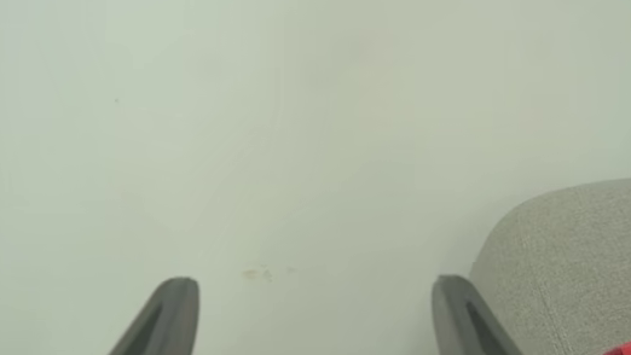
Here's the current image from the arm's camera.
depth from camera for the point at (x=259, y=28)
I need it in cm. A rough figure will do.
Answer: 58 cm
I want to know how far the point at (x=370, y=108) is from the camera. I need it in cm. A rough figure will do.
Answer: 59 cm
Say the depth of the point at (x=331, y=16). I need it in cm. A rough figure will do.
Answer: 56 cm
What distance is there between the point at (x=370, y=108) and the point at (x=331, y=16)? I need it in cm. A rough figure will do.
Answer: 9 cm
